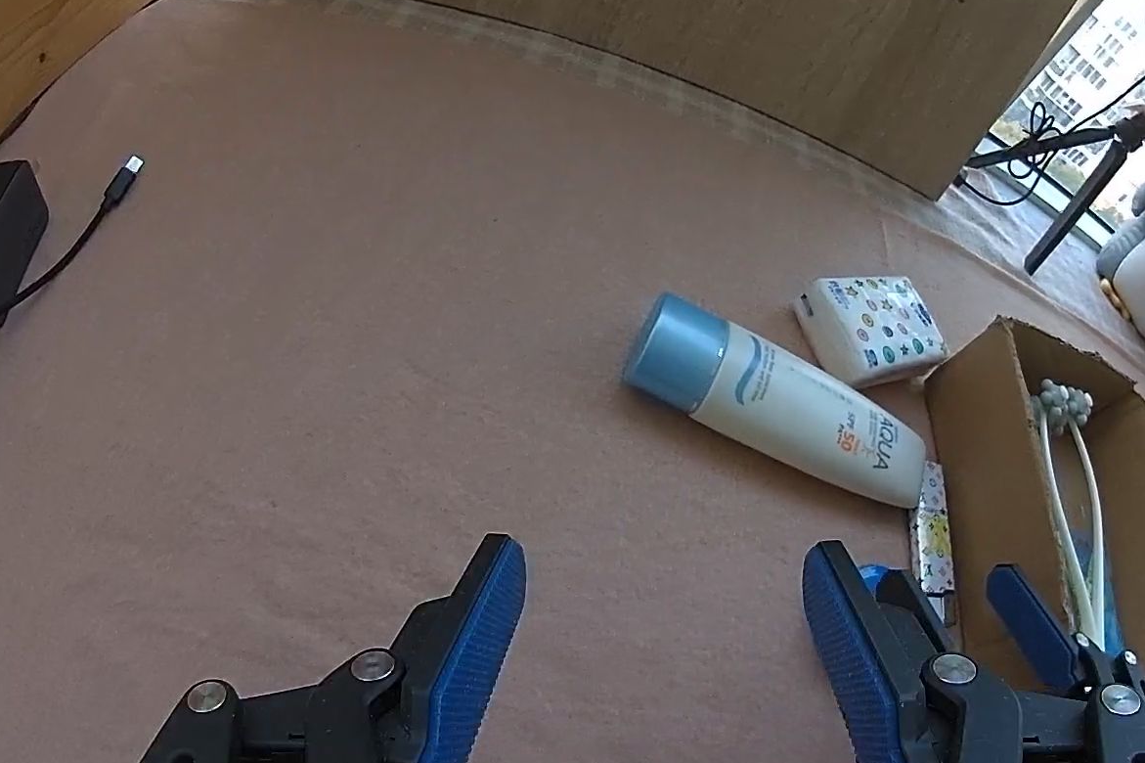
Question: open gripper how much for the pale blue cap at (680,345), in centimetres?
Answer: The pale blue cap at (680,345) measures 3.6 cm across.

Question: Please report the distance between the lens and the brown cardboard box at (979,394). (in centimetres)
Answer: The z-distance from the camera to the brown cardboard box at (979,394) is 28.9 cm.

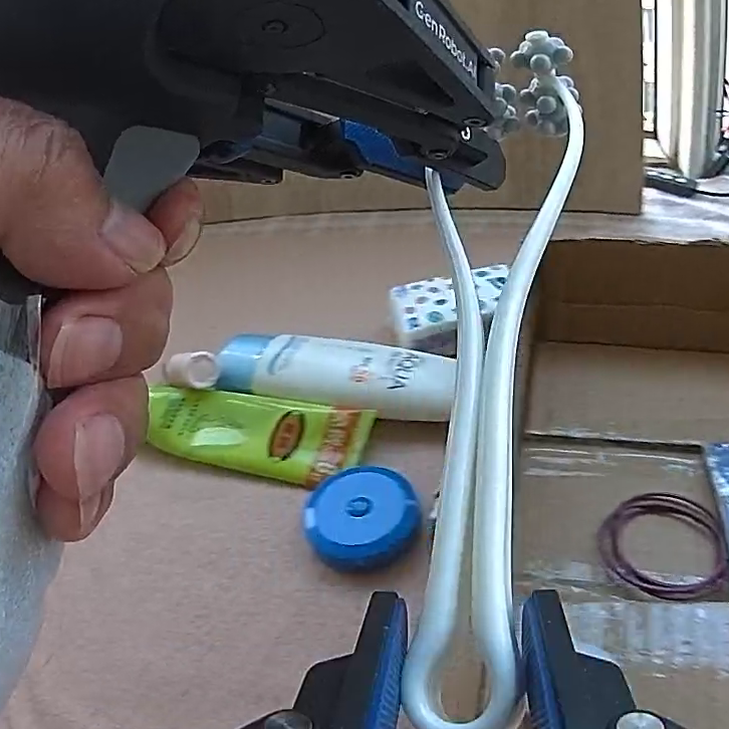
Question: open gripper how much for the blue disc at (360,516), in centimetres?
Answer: The blue disc at (360,516) measures 5.0 cm across.

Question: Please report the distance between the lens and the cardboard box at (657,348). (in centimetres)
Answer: The z-distance from the camera to the cardboard box at (657,348) is 33.1 cm.

